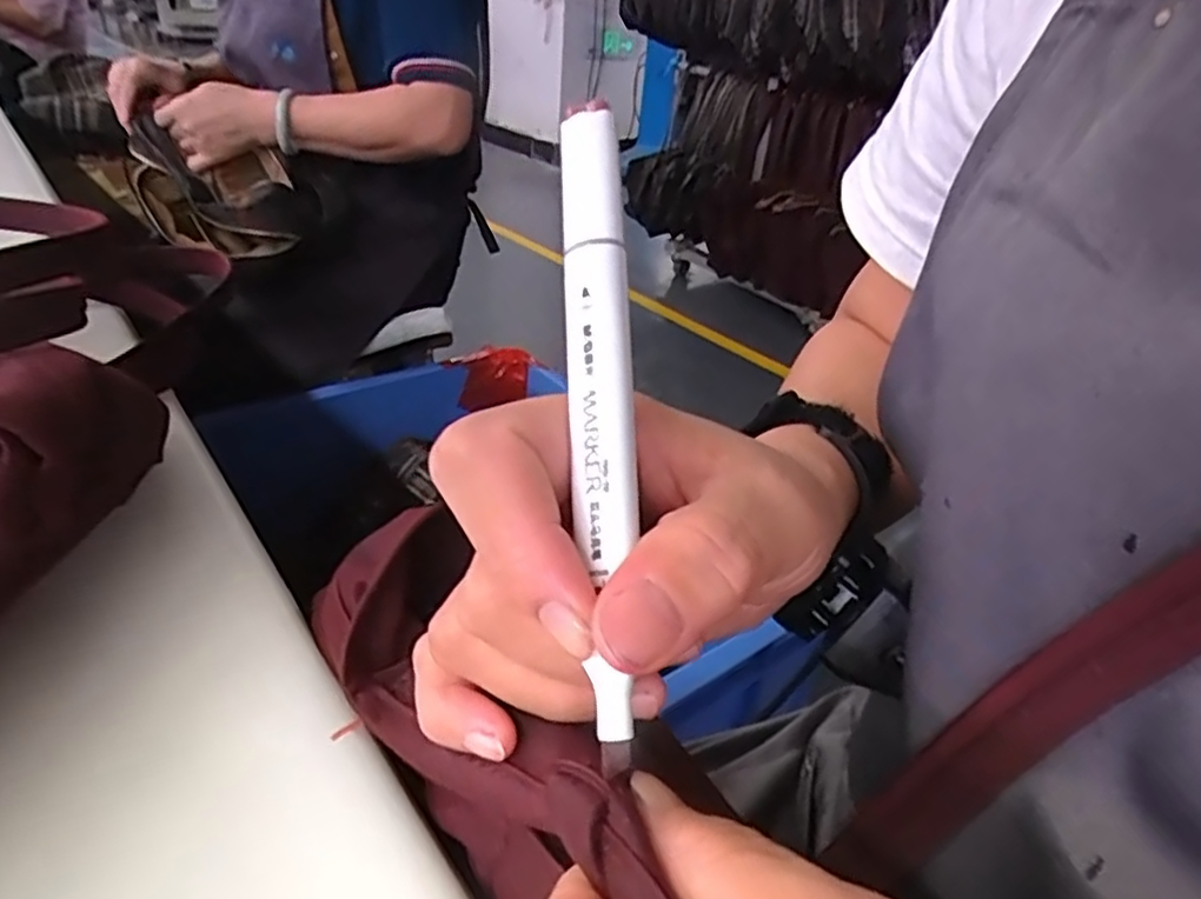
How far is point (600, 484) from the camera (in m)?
0.147
